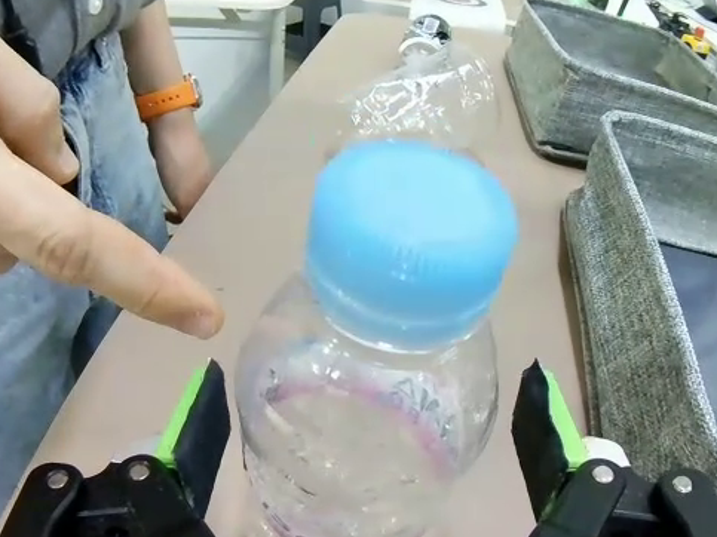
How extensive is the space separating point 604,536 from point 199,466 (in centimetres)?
8.7

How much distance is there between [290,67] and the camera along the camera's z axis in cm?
291.3

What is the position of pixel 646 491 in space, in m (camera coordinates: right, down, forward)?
(0.058, 0.046, 0.092)

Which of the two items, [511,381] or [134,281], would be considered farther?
[511,381]

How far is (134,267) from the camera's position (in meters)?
0.14

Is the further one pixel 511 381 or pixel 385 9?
pixel 385 9

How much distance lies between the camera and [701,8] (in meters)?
1.96

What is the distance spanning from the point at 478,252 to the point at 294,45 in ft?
10.78

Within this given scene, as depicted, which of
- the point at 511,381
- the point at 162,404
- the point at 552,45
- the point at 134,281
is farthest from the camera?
the point at 552,45

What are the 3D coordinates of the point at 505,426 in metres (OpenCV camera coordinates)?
(0.069, 0.075, 0.241)

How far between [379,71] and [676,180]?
321 millimetres

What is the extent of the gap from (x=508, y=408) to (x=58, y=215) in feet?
0.69

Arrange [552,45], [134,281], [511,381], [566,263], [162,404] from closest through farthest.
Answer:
1. [134,281]
2. [162,404]
3. [511,381]
4. [566,263]
5. [552,45]

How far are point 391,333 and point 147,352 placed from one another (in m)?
0.21

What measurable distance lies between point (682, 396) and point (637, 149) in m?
0.24

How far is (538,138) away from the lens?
1.447 feet

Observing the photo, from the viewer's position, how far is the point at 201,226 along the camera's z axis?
329 millimetres

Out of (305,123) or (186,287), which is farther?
(305,123)

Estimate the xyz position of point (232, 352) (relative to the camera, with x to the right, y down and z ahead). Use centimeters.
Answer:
(-6.2, 4.2, 25.9)

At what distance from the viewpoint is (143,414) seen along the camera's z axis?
22.7 cm

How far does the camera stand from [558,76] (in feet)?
1.34

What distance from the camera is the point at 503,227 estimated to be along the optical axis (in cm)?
7.8

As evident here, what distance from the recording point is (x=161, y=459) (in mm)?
100
